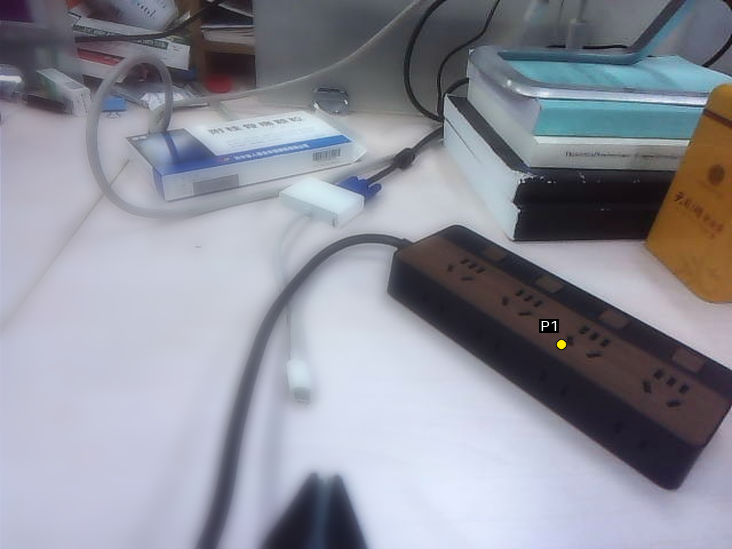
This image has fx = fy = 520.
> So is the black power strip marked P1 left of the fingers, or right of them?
right
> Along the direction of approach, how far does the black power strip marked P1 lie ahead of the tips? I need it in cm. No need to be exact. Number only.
16
